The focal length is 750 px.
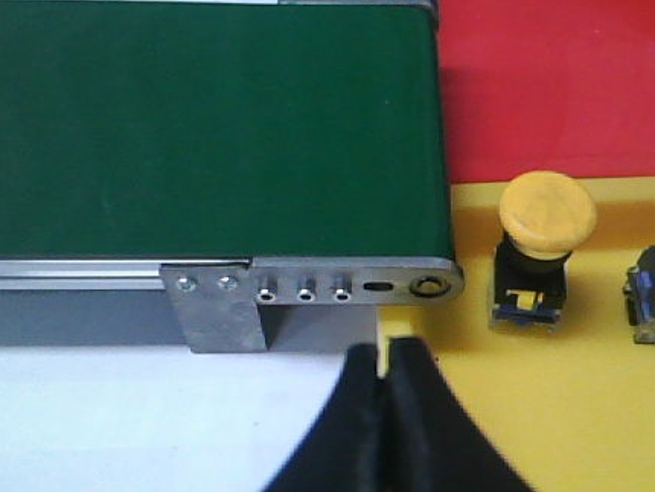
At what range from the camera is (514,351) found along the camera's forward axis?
331 millimetres

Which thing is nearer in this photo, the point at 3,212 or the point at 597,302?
the point at 3,212

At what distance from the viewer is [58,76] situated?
33.9cm

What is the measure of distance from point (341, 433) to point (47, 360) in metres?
0.28

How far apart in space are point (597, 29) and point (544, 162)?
0.386 feet

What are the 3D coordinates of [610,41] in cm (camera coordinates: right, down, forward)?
(17.2, -12.4, 44.2)

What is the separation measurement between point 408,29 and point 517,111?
0.313 feet

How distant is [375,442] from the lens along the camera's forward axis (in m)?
0.09

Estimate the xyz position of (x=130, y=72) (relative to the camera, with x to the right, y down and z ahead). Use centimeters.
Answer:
(-8.8, -7.8, 34.0)

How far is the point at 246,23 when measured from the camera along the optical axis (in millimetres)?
357

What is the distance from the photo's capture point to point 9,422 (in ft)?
1.07

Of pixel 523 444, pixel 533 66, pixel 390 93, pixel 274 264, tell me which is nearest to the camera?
pixel 274 264

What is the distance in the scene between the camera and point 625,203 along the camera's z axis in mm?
341

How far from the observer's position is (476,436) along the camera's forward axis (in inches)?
3.35

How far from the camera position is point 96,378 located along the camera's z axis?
1.104 ft

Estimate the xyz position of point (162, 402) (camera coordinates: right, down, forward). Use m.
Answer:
(-0.069, 0.066, 0.329)

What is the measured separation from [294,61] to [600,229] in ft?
0.54

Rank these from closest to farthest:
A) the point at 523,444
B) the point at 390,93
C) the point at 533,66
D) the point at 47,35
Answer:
the point at 523,444
the point at 390,93
the point at 47,35
the point at 533,66

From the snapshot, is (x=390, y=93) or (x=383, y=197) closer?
(x=383, y=197)

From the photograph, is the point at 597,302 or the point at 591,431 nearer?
the point at 591,431

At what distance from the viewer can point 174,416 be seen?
325mm

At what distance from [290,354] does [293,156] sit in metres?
0.09
